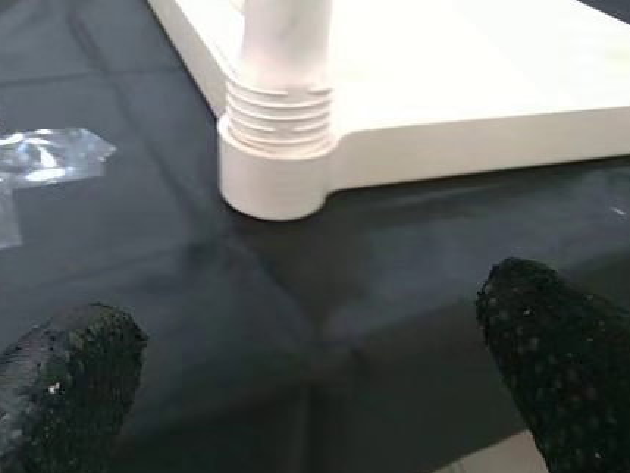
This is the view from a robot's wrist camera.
[INFO] the point at (124,224) z distance from camera: 288mm
[INFO] measured depth of the point at (588,221): 340mm
[INFO] range the point at (385,135) to the point at (124,224): 139mm
